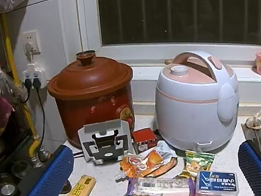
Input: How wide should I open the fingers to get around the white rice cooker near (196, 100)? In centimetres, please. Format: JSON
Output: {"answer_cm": 19.2}
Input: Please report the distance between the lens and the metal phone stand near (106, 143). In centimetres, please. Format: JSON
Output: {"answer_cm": 43.1}
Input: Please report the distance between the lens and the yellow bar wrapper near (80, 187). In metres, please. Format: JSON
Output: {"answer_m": 0.385}
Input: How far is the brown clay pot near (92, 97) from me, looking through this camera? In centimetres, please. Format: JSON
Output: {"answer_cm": 43.7}
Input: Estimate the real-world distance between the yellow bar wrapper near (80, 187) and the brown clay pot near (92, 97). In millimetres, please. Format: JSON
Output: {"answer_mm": 202}
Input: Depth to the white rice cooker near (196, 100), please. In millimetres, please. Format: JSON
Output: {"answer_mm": 408}
